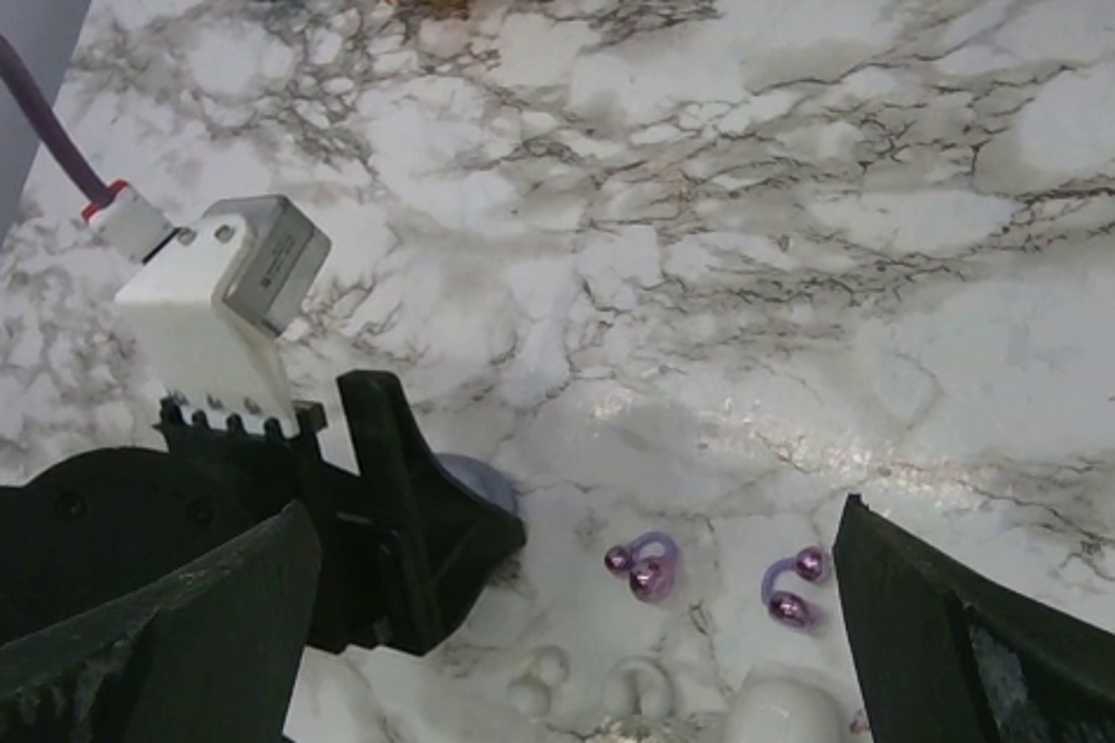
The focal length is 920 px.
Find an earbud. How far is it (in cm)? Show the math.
Position in the image: (647, 570)
Edges: (628, 582), (671, 539)
Size in pixels = √((671 - 628)² + (582 - 539)²) = 61 px
True size ≈ 2.5 cm
Depth = focal length · true size / size in pixels = 920 · 2.5 / 61 = 37.7 cm
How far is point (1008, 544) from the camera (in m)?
0.304
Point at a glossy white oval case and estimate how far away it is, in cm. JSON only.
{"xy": [783, 732], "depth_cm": 30.5}
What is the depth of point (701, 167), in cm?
39.5
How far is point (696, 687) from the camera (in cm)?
34.6
